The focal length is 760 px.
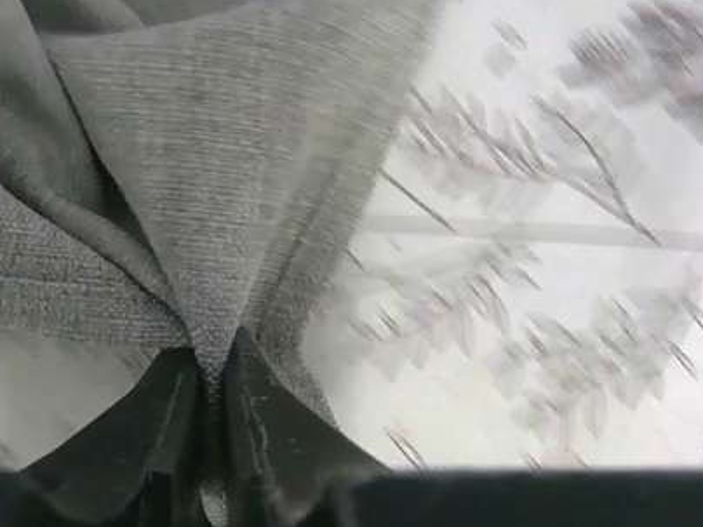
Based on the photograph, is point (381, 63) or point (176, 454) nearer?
point (176, 454)

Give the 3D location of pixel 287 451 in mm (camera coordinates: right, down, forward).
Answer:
(-7, 21, 85)

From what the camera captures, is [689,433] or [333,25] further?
[689,433]

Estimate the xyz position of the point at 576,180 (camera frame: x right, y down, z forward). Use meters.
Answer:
(0.044, -0.017, 0.162)

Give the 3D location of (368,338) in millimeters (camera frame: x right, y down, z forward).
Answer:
(3, 15, 155)

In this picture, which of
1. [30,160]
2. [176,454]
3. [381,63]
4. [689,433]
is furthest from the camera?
[689,433]

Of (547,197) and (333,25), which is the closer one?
(333,25)

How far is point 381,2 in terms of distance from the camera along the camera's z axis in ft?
0.478

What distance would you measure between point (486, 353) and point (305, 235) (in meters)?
0.045

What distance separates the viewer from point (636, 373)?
6.60 inches

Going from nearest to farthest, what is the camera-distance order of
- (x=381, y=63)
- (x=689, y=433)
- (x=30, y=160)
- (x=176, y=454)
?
(x=176, y=454), (x=30, y=160), (x=381, y=63), (x=689, y=433)

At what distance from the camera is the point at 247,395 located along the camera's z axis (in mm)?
104

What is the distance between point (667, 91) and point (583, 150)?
0.021 m

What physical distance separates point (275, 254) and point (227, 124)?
2.7 cm

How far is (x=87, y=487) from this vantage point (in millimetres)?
70

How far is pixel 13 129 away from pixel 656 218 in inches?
5.04

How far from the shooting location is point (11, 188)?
122 millimetres

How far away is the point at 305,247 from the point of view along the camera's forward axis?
14.8 cm

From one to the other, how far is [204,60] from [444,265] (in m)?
0.064

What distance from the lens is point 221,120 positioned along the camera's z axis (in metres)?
0.129

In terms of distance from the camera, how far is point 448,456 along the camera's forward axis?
16.1 centimetres

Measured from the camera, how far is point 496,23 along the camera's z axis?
6.18 inches

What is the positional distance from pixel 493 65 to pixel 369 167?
0.033 meters
